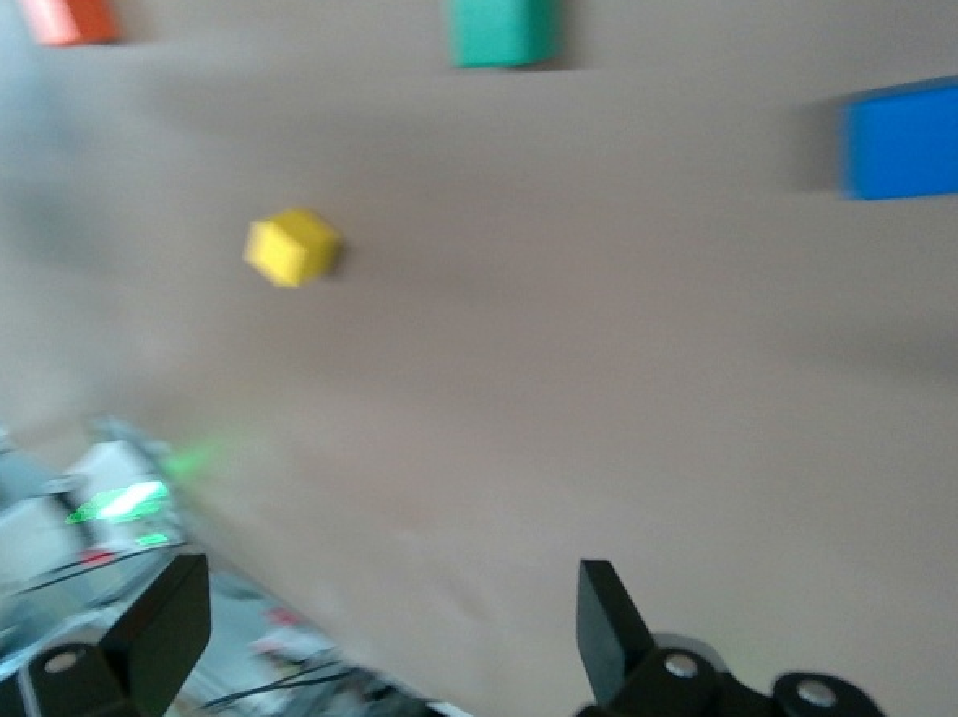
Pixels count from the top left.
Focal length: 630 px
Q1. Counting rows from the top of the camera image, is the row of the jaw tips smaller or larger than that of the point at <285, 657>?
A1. Smaller

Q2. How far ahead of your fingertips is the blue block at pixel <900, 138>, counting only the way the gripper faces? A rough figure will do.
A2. 15 cm

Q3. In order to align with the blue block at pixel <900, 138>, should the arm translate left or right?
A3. Right

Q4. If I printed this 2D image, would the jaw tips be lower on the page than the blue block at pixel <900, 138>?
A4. Yes

